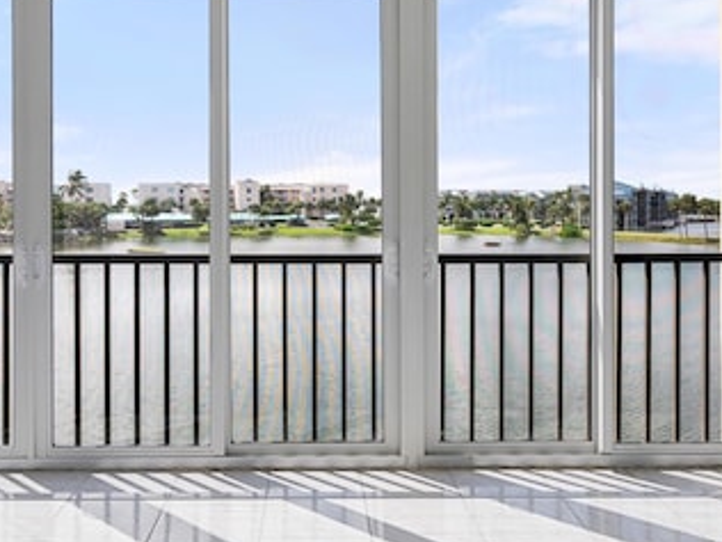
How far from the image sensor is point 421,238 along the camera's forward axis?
399 cm

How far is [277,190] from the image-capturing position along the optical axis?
4019 mm

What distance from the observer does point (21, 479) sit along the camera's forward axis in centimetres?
377

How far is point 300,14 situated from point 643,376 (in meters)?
2.43

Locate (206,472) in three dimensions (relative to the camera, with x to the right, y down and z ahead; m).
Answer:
(-0.71, 0.92, 3.91)

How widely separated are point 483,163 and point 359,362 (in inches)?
44.8

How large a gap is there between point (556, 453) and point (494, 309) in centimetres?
74

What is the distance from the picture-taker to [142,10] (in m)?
3.89

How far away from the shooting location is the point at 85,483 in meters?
3.72

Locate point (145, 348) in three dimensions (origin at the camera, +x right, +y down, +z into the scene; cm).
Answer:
(-108, 39, 421)

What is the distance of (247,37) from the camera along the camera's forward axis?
3.94 m

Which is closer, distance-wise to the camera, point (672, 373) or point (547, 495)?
point (547, 495)

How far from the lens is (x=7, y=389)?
3991 mm

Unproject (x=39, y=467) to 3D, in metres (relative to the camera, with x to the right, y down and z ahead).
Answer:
(-1.49, 0.91, 3.89)

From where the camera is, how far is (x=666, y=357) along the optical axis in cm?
435

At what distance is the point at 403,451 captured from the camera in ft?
13.2

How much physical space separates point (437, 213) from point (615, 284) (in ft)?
2.99

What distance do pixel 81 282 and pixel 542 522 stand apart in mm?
2331

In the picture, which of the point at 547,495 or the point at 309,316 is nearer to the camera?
the point at 547,495

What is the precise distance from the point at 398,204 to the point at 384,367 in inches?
30.2
